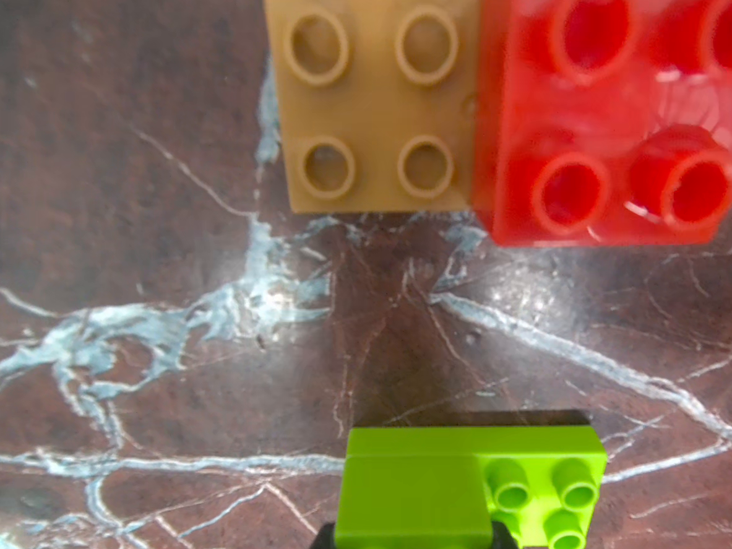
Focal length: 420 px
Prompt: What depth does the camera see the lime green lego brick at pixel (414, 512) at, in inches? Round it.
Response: Somewhere near 3 in.

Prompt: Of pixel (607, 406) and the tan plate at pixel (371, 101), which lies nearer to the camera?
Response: The tan plate at pixel (371, 101) is nearer.

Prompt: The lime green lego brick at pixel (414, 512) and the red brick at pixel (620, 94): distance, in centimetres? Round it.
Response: They're about 8 cm apart.

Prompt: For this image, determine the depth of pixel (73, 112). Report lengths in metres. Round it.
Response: Somewhere near 0.08 m.

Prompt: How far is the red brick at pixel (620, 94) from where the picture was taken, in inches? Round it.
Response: Approximately 2 in.

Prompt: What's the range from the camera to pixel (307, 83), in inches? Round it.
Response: 3 in.

